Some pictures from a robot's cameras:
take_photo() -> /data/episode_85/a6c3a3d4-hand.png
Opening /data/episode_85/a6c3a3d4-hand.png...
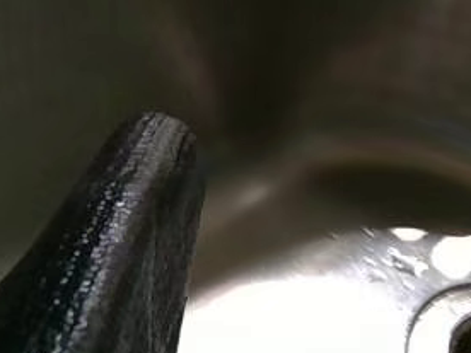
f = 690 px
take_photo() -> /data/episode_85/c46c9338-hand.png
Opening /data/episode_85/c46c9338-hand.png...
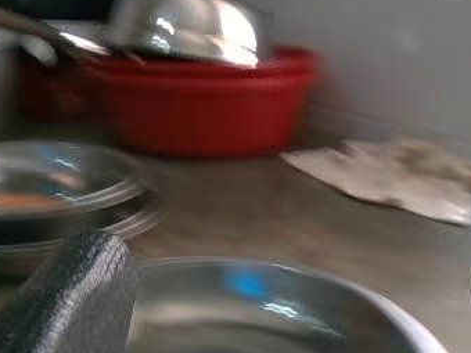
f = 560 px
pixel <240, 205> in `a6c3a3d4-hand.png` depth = 16 inches
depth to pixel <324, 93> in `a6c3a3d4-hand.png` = 17 inches
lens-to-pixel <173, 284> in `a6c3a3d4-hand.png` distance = 3 inches
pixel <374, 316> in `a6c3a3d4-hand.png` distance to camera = 15 inches
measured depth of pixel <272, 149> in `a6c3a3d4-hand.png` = 17 inches
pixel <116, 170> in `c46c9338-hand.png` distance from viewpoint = 16 inches
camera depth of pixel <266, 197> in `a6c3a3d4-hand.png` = 17 inches
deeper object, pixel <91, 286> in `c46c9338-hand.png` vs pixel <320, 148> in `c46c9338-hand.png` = Pixel <320, 148> in `c46c9338-hand.png`
